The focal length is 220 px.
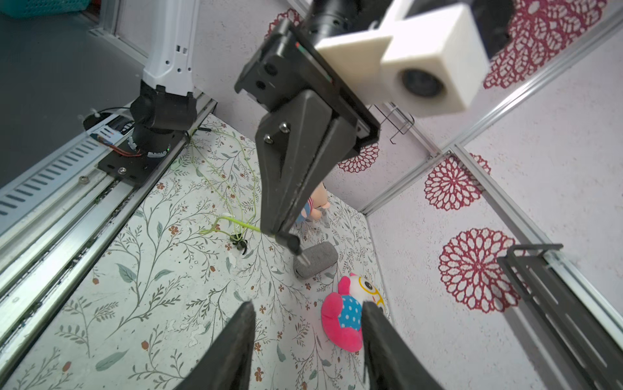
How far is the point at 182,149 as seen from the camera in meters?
0.52

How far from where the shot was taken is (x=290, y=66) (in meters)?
0.12

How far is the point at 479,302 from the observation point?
56.1 cm

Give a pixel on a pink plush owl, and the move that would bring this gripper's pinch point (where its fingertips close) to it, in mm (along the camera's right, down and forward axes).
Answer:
[344,317], offset (76, 202, 374)

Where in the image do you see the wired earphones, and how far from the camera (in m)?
(232, 220), 0.469 m

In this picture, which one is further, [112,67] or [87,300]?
[112,67]

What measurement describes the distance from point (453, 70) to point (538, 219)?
0.69 metres

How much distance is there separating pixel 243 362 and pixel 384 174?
894 millimetres

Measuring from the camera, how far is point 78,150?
371 mm

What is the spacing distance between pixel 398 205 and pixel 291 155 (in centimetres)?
87.0

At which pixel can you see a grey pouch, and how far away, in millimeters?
(315, 260), 548 millimeters

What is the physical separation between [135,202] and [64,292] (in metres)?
0.15

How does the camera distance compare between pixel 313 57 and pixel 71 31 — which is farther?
pixel 71 31

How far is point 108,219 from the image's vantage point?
0.35 meters

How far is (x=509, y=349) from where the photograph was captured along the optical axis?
48.0 centimetres

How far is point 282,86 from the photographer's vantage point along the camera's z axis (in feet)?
0.45

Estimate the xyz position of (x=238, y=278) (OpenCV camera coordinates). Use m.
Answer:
(-0.140, 0.158, 0.427)

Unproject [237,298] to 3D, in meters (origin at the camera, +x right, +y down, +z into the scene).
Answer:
(-0.134, 0.185, 0.403)

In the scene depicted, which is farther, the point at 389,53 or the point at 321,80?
the point at 321,80

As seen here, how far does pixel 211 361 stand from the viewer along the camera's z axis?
0.209 ft
